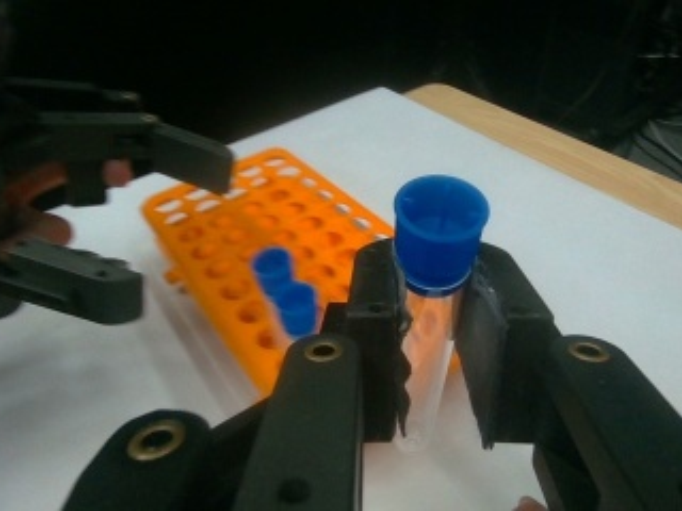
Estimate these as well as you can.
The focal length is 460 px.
From the camera's point of view, is the point at (376, 343) more than 0.03 meters away? -> Yes
Tell me the distance from the viewpoint to the point at (565, 301). -> ~0.31 meters
The point at (171, 320) or the point at (474, 331): which one is farther away from the camera? -> The point at (171, 320)
Does the camera see the point at (640, 141) at a greater distance than the point at (602, 222)? -> Yes
i need the depth for the point at (30, 469) -> ~0.27 meters
Next, the distance between the point at (602, 222) and the point at (171, 320). -> ~0.34 meters
What is the distance between the point at (30, 469) and the point at (474, 331), measured point to point? -> ~0.28 meters
